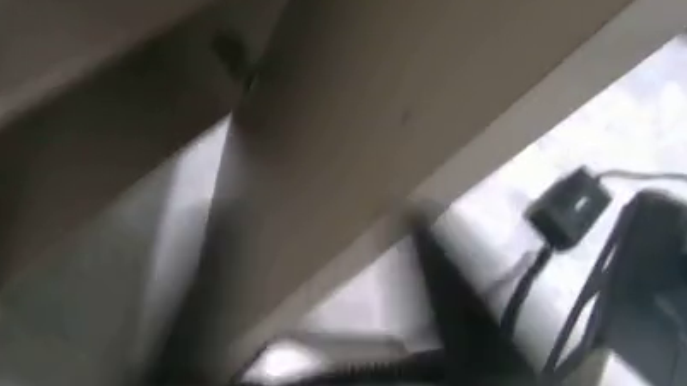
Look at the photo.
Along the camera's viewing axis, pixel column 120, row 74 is 68.1 centimeters out.
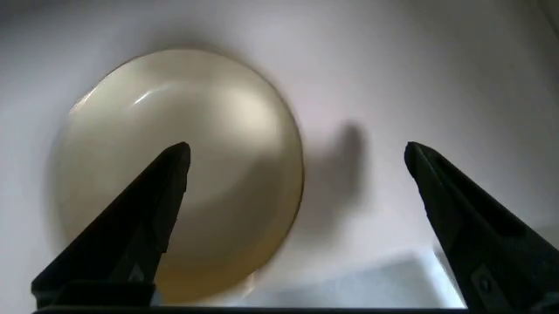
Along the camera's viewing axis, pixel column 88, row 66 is 22.9 centimeters out.
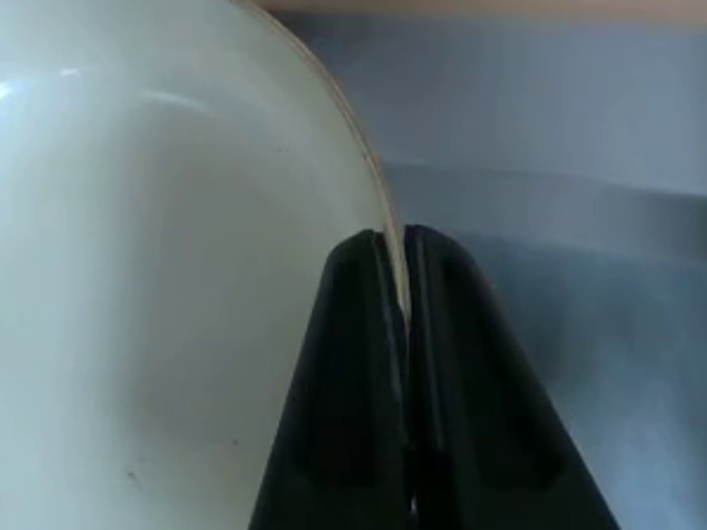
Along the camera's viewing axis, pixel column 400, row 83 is 59.2 centimeters out.
